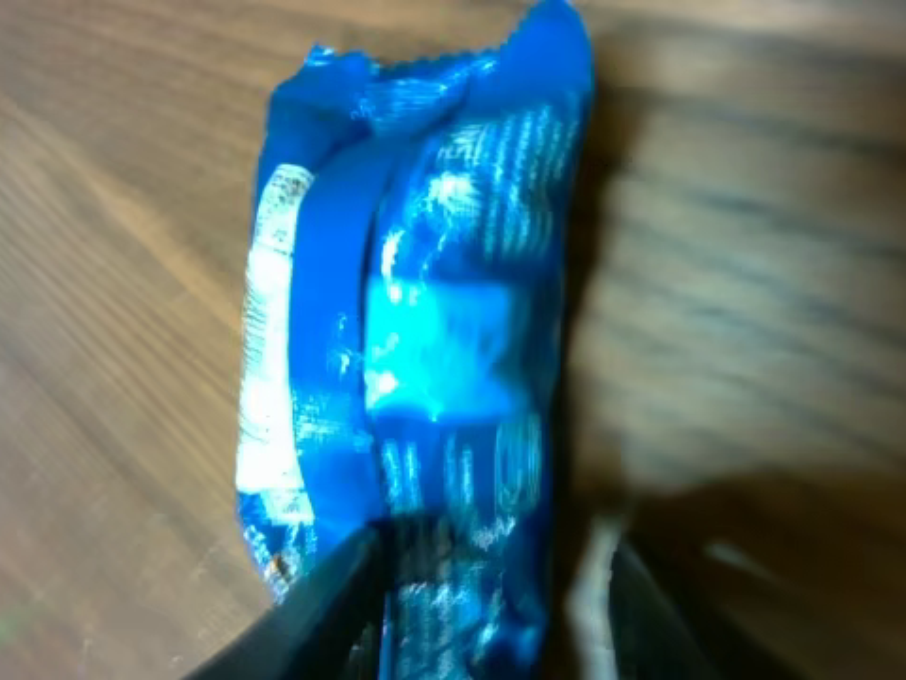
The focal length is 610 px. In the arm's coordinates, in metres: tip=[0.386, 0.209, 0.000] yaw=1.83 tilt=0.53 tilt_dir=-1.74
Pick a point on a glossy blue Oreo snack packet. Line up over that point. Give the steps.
Glossy blue Oreo snack packet: at (421, 150)
Spot straight below the gripper: (493, 562)
Offset right in the picture ≈ -0.005 m
Offset up in the picture ≈ 0.061 m
Picture right, in the arm's axes = (cos(yaw), sin(yaw)) = (cos(1.83), sin(1.83)) = (-0.256, 0.967)
Picture up, in the arm's axes = (-sin(yaw), cos(yaw)) = (-0.967, -0.256)
Move = offset right * picture right + offset up * picture up = -0.005 * (-0.256, 0.967) + 0.061 * (-0.967, -0.256) = (-0.058, -0.020) m
Goal = tip + move = (0.386, 0.209) + (-0.058, -0.020) = (0.328, 0.189) m
Distance to move = sqrt((-0.058)^2 + (-0.020)^2) = 0.061 m
Lined up before the move (within 0.02 m)? 0.061 >= 0.02, so no
